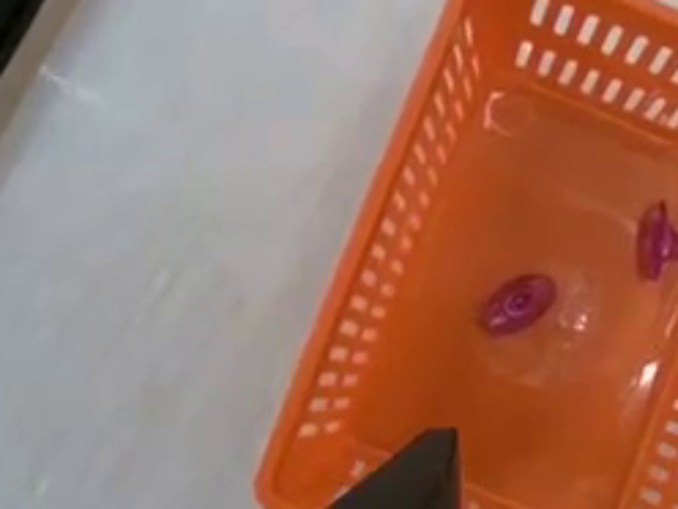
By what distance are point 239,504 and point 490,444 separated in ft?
0.256

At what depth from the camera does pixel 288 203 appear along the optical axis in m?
0.280

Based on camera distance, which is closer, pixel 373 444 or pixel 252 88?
pixel 373 444

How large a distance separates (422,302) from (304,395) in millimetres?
66

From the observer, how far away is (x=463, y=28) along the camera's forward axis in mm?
230

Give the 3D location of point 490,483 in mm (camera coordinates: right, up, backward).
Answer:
(46, -69, -260)

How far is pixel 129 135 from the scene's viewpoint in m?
0.288

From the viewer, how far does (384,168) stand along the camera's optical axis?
0.218 metres

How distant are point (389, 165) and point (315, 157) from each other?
2.60 inches

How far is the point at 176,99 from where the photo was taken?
28.8 cm

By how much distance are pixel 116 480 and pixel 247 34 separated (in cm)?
14.1

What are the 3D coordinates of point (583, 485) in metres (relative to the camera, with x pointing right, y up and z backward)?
(0.074, -0.070, -0.257)

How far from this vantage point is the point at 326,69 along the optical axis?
28.3 centimetres

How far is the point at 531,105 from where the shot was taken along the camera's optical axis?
270mm

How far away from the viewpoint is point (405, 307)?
0.268 meters

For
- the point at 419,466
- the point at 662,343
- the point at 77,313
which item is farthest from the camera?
the point at 77,313

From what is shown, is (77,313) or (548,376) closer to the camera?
(548,376)

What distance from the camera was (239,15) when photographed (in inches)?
11.35

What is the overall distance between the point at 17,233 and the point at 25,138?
2.9 cm

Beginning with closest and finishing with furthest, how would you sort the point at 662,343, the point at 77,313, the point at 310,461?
the point at 310,461, the point at 662,343, the point at 77,313

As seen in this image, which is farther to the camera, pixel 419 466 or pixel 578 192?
pixel 578 192

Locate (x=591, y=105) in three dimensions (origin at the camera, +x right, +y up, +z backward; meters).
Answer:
(0.077, 0.045, -0.265)

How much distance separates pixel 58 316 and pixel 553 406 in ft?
0.499
